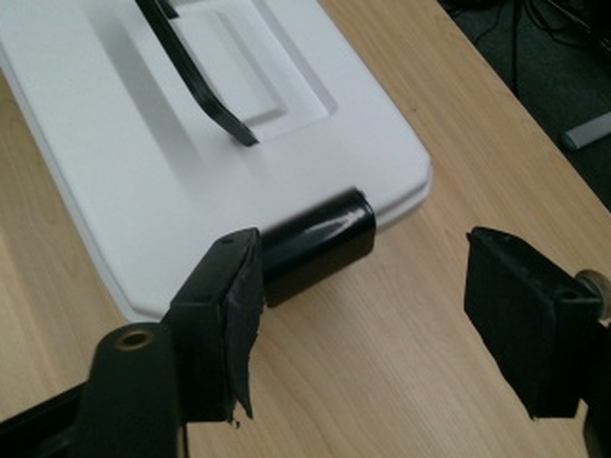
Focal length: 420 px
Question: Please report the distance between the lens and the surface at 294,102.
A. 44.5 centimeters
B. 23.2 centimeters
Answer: B

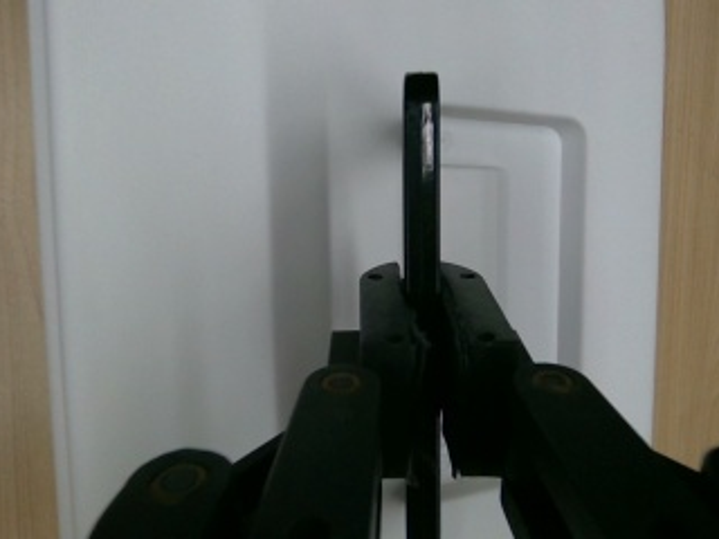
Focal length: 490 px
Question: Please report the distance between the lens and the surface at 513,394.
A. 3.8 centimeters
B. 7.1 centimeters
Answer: B

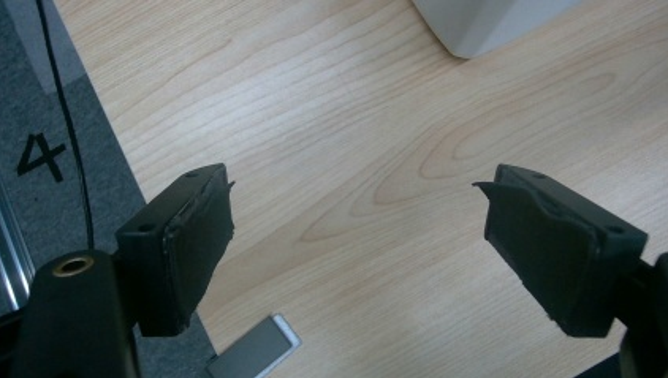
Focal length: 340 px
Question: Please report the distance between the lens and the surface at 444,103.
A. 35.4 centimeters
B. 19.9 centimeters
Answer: B

